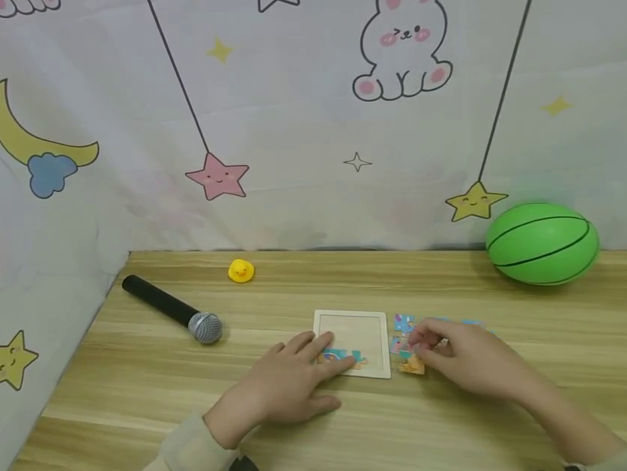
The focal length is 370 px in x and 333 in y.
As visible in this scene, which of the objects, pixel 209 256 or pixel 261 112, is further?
pixel 209 256

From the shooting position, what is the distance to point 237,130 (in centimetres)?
50.7

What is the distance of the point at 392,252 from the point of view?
697 mm

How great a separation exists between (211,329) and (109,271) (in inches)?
10.84

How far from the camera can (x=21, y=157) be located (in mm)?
491

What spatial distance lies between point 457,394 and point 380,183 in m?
0.330

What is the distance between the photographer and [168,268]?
687 millimetres

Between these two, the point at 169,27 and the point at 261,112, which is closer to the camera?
the point at 169,27

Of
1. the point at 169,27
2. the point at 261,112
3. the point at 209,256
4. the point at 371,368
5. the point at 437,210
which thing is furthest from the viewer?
the point at 209,256

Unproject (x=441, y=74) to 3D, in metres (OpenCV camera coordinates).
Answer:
(0.150, -0.213, 0.456)

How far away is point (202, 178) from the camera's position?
56.7 centimetres

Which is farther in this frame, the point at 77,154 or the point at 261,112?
the point at 77,154

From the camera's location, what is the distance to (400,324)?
23.06 inches

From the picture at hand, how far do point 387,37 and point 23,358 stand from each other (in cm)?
66.6

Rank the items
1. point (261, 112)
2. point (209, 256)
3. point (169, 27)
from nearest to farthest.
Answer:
point (169, 27), point (261, 112), point (209, 256)

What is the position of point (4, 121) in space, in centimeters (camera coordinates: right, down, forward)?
(-44.6, -18.2, 46.5)

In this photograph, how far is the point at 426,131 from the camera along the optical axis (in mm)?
517

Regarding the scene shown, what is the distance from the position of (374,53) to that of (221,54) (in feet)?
0.596

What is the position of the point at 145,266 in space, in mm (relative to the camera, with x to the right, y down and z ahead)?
(-334, 69, 692)

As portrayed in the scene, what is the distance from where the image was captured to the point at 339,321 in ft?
1.941

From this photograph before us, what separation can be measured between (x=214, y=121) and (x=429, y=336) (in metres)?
0.430

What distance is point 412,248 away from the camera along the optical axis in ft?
2.281

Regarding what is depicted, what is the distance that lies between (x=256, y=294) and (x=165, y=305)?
0.163 meters
